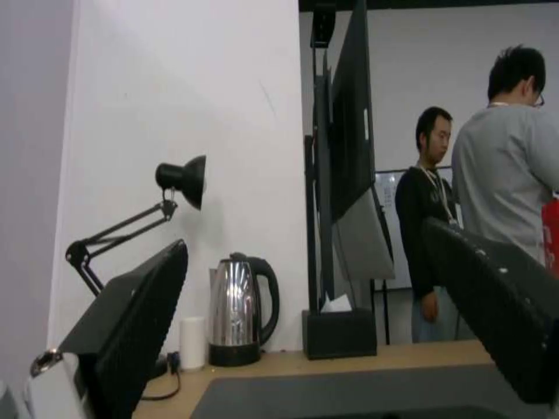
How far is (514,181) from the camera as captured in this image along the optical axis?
1.123 m

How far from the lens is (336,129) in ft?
4.036

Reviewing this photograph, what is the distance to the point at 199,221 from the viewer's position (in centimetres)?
97.7

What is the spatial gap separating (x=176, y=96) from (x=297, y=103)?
44.9 centimetres

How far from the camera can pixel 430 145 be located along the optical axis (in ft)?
6.051

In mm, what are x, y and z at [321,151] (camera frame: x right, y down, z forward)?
(167, -198, 1132)

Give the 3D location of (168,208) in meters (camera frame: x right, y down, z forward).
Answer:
(-0.309, -0.016, 0.775)

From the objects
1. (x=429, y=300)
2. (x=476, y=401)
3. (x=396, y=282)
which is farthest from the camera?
(x=396, y=282)

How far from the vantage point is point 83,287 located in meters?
0.933

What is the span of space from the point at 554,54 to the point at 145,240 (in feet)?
13.971

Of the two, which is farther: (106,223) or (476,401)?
(106,223)

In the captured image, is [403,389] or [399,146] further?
[399,146]

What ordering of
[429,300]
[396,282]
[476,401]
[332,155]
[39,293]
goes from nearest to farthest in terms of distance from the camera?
1. [476,401]
2. [39,293]
3. [332,155]
4. [429,300]
5. [396,282]

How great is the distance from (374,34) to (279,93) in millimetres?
2659

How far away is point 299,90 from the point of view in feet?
3.401

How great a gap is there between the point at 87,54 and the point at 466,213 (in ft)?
5.526

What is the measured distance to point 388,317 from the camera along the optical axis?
104.05 inches

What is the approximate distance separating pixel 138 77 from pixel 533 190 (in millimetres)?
1564

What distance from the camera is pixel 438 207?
1.675m

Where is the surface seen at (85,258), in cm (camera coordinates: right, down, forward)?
(-50.6, 8.2, 72.0)

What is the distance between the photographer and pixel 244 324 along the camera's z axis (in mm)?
816

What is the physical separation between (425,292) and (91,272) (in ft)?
5.094

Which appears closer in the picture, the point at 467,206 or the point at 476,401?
the point at 476,401
